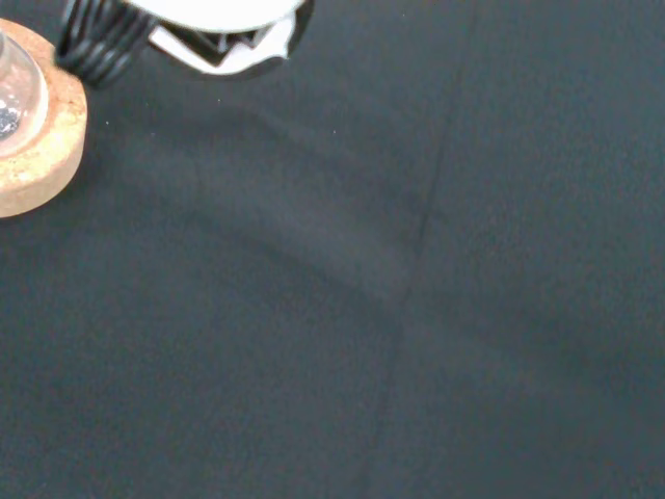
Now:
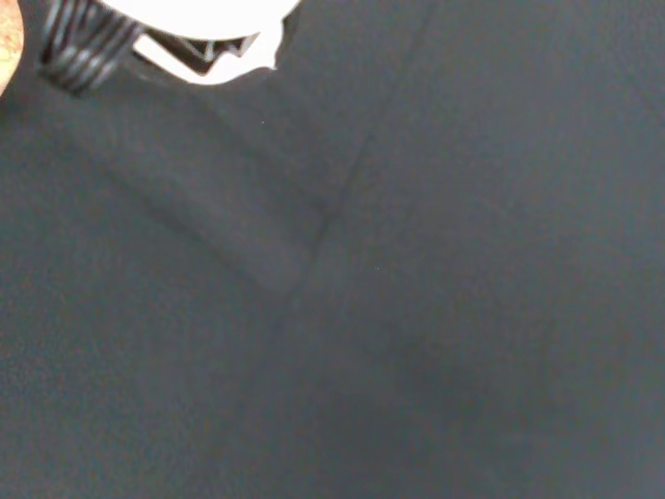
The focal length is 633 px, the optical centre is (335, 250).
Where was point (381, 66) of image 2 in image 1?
[443, 49]
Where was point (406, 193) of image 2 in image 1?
[502, 172]
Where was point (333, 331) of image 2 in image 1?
[457, 330]
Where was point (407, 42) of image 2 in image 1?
[464, 19]
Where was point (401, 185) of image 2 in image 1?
[494, 164]
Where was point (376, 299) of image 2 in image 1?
[497, 288]
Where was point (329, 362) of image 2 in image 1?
[462, 364]
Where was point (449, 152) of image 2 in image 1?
[537, 119]
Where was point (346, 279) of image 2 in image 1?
[458, 273]
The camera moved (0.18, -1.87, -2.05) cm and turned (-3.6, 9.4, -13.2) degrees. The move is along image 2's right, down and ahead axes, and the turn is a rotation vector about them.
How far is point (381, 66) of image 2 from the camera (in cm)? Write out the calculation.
Match in image 1: (443, 49)
Lens distortion: small
Without the rotation = (443, 49) rotated by (3.6, -9.4, 13.2) degrees = (388, 28)
Disparity in y = 28 - 66 = -38 px
Pixels from centre = 28 - 250 = -222 px
Depth = (focal length × move down - pixels from centre × move ahead) / disparity = (633 × (-1.87) - (-222) × (-2.05)) / (-38) = (-1183.71 - 455.1) / (-38) = -1638.81 / (-38) = 43.1 cm
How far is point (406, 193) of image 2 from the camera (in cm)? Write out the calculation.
Match in image 1: (502, 172)
Lens distortion: small
Without the rotation = (502, 172) rotated by (3.6, -9.4, 13.2) degrees = (414, 162)
Disparity in y = 162 - 193 = -31 px
Pixels from centre = 162 - 250 = -88 px
Depth = (focal length × move down - pixels from centre × move ahead) / disparity = (633 × (-1.87) - (-88) × (-2.05)) / (-31) = (-1183.71 - 180.4) / (-31) = -1364.11 / (-31) = 44.0 cm
